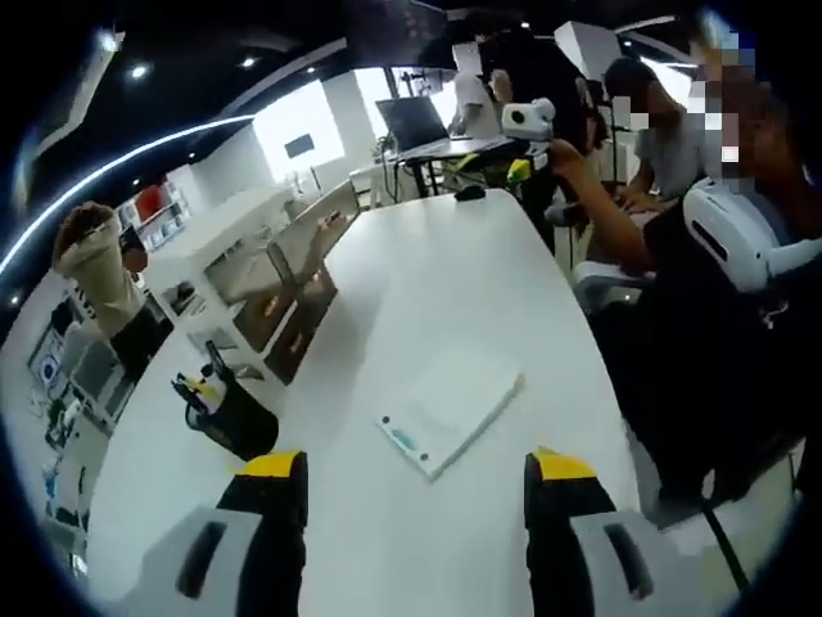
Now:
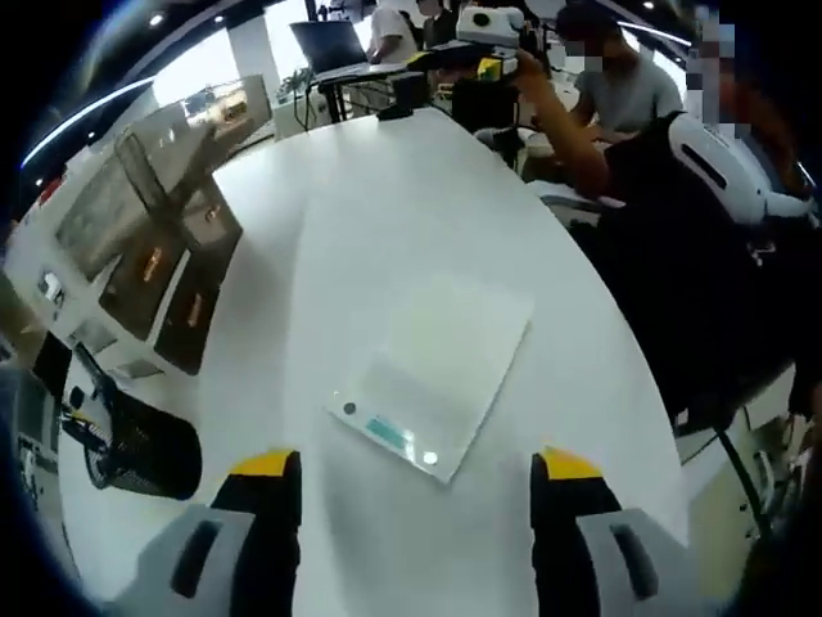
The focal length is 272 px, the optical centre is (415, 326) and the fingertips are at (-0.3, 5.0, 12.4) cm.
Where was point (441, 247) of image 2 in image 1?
[477, 321]
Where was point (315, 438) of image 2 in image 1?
[361, 439]
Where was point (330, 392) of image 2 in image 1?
[377, 410]
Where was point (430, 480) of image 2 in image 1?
[422, 472]
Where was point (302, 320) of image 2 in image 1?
[371, 363]
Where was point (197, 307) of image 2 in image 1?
[298, 340]
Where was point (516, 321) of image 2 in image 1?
[509, 376]
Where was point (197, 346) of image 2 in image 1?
[293, 366]
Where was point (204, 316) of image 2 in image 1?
[302, 348]
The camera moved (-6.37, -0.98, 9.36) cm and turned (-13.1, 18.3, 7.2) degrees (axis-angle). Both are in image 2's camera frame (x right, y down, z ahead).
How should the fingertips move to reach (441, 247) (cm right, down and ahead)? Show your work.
Same point in image 1: (477, 321)
Lens distortion: small
With the camera's turn undone = (477, 321) rotated by (13.1, -18.3, -7.2) degrees = (384, 255)
Shift in x = 384 - 441 = -57 px
Pixels from centre = 384 - 415 = -31 px
Depth = (focal length * move right - pixels from centre * move ahead) / shift = (272 * (-6.37) - (-31) * 9.36) / (-57) = (-1732.64 - (-290.16)) / (-57) = -1442.48 / (-57) = 25.3 cm
Right of the camera ~ 2.5 cm
Down from the camera ~ -7.6 cm
Offset = (right, down, depth) - fingertips = (2.5, -7.6, 25.3) - (-0.3, 5.0, 12.4) = (2.8, -12.6, 12.9) cm
Between the fingers? no
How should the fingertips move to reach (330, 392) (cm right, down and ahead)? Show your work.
Same point in image 1: (377, 410)
Lens distortion: too large to triangulate
Estimated depth ~ 18.3 cm
Right of the camera ~ -6.1 cm
Down from the camera ~ 4.7 cm
Offset = (right, down, depth) - fingertips = (-6.1, 4.7, 18.3) - (-0.3, 5.0, 12.4) = (-5.8, -0.3, 5.9) cm
Between the fingers? no
